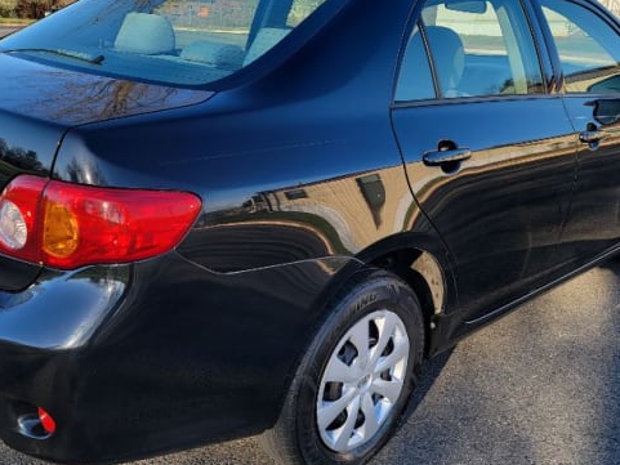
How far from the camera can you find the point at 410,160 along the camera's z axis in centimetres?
229

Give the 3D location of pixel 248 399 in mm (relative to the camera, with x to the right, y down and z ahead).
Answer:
(-171, 459, 1973)

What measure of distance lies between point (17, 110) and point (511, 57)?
203cm

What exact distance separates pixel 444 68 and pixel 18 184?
1546 millimetres

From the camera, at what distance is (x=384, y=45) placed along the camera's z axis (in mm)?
2319

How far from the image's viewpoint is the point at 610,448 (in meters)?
2.69

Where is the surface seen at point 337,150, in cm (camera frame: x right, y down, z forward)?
(8, -23, 206)

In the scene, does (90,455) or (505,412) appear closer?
(90,455)

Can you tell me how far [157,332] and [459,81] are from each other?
1.53 m

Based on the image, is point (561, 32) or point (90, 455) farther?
point (561, 32)

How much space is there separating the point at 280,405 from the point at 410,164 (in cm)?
84

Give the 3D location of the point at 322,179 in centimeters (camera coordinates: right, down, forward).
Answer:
(3, -15, 201)

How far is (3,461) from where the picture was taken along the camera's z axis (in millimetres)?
2275

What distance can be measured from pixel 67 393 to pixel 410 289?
119 cm

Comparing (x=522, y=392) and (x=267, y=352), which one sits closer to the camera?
(x=267, y=352)

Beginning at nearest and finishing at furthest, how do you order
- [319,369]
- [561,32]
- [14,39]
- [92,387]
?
[92,387], [319,369], [14,39], [561,32]

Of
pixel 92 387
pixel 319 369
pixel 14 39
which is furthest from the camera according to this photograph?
pixel 14 39

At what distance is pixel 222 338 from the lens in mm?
1835

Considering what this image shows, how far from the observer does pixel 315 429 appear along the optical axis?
7.22 ft

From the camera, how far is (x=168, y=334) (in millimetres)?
1727

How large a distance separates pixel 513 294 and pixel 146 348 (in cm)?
183

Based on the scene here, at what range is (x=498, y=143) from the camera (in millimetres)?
2663

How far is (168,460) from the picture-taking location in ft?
7.83
